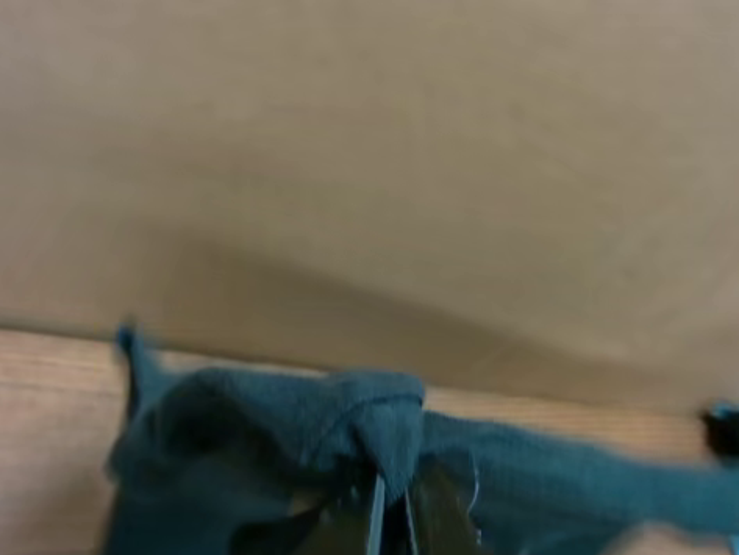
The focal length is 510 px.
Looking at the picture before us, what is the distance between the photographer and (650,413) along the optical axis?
69.4cm

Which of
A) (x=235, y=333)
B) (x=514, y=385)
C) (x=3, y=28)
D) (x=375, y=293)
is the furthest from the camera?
(x=514, y=385)

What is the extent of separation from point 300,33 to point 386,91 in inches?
2.14

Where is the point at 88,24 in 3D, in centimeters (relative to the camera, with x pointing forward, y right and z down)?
(24.6, -13.3, -12.0)

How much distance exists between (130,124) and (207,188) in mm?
58

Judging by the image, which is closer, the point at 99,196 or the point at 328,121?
the point at 328,121

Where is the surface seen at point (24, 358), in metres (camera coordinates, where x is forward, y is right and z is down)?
(0.437, -0.289, 0.068)

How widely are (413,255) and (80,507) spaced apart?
315mm

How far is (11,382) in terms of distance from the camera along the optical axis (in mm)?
423

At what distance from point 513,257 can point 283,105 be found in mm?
214

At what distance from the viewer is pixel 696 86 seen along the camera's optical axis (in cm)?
28.2

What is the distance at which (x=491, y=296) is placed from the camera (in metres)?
0.443

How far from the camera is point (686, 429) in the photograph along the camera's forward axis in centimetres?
70.4

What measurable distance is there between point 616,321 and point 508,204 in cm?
22.2

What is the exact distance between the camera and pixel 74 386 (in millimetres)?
439

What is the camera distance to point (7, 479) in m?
0.384

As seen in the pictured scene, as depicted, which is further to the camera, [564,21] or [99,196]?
[99,196]

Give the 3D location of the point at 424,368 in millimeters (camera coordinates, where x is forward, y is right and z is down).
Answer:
(546, 59, 98)

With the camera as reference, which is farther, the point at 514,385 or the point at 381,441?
the point at 514,385

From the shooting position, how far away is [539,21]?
24.9cm

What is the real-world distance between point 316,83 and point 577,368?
44.5 centimetres

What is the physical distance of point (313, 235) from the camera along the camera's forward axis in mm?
370

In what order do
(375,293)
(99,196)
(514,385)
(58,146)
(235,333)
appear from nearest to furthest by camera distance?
1. (58,146)
2. (99,196)
3. (375,293)
4. (235,333)
5. (514,385)
